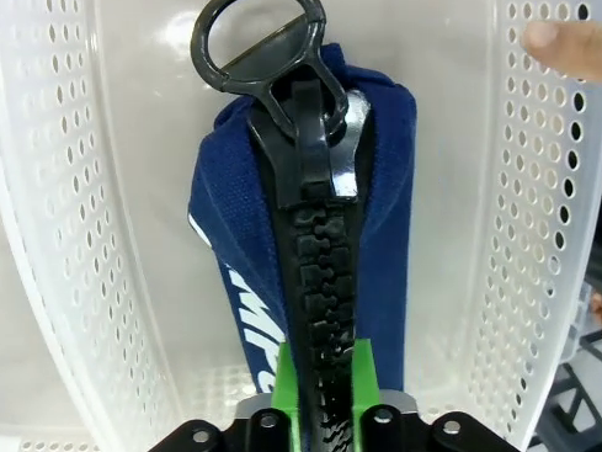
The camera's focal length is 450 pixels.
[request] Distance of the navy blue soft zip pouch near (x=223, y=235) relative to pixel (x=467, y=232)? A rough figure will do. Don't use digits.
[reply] fifteen centimetres
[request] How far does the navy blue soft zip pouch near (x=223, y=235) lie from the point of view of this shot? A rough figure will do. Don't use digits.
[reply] thirteen centimetres
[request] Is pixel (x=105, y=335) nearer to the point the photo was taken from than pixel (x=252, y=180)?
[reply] no
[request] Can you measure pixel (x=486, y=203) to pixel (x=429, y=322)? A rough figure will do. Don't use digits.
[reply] eight centimetres
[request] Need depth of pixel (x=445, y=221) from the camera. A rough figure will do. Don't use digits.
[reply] twenty-three centimetres
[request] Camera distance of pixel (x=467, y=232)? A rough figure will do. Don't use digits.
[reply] twenty-three centimetres
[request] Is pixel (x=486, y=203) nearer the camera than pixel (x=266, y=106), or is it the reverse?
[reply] pixel (x=266, y=106)
